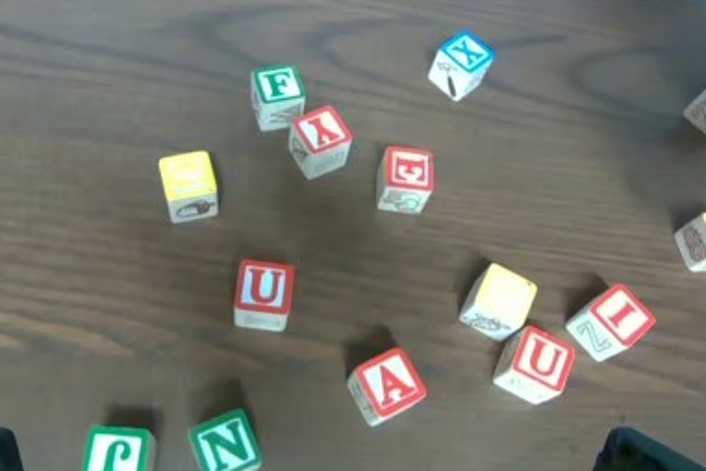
Of the two objects the plain cube near [499, 297] and the block near [121, 447], the farther one from the fingertips is the plain cube.
In image terms, the vertical direction the block near [121, 447] must move to reach the baseball-face cube near [462, 62] is up.
Carrying the block near [121, 447] to the baseball-face cube near [462, 62] means a horizontal move to the right in the frame.
